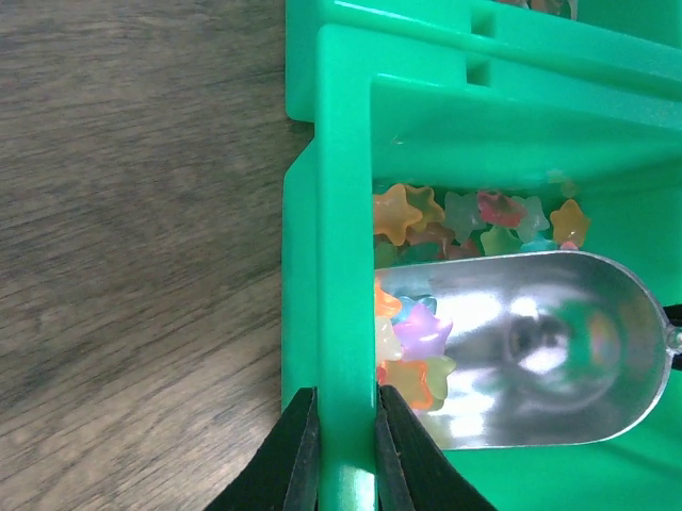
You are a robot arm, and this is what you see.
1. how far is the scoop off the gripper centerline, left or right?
right by 7.1 cm
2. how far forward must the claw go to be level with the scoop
4.1 cm
